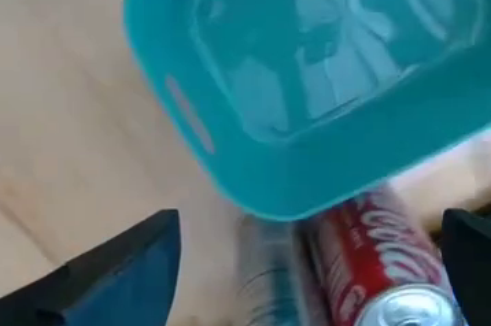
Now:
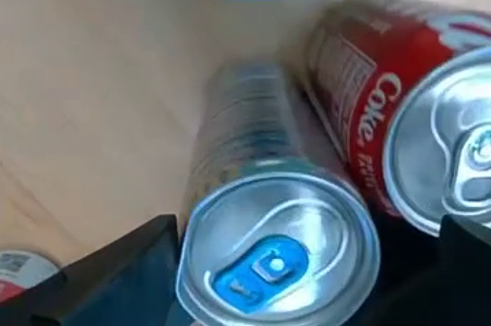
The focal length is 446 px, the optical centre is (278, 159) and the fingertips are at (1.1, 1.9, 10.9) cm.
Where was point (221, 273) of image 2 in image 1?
out of view
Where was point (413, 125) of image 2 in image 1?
[370, 317]
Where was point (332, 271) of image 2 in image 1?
out of view
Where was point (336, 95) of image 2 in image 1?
[329, 273]
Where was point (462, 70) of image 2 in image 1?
[396, 292]
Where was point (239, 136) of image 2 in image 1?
[272, 310]
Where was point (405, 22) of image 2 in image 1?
[369, 245]
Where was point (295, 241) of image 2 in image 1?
out of view
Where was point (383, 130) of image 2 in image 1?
[353, 318]
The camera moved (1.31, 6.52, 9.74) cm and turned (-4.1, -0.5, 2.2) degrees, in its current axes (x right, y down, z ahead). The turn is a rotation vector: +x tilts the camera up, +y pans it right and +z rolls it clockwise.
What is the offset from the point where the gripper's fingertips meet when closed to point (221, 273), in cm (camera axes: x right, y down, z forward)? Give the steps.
Match in image 1: out of view, so can't triangulate
Depth by eye ~ 10.4 cm
Right of the camera = (x - centre x) * depth / focal length = (221 - 278) * 10.4 / 446 = -1.3 cm
Down from the camera = (y - centre y) * depth / focal length = (273 - 159) * 10.4 / 446 = 2.7 cm
Offset = (right, down, depth) - fingertips = (-1.3, 2.7, 10.4) - (1.1, 1.9, 10.9) = (-2.4, 0.8, -0.5) cm
Between the fingers? maybe
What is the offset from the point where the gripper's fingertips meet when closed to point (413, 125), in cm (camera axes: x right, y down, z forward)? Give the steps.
Match in image 1: (370, 317)
Lens distortion: small
Corrected for the turn = (370, 317) rotated by (4.1, 0.5, -2.2) degrees = (377, 279)
Disparity in y = 279 - 125 = 154 px
Pixels from centre = 279 - 159 = 120 px
Depth = (focal length * move down - pixels from centre * move ahead) / disparity = (446 * 6.52 - 120 * 9.74) / 154 = (2907.92 - 1168.8) / 154 = 1739.12 / 154 = 11.3 cm
Right of the camera = (x - centre x) * depth / focal length = (413 - 278) * 11.3 / 446 = 3.4 cm
Down from the camera = (y - centre y) * depth / focal length = (125 - 159) * 11.3 / 446 = -0.9 cm
Offset = (right, down, depth) - fingertips = (3.4, -0.9, 11.3) - (1.1, 1.9, 10.9) = (2.3, -2.8, 0.4) cm
Between the fingers? no
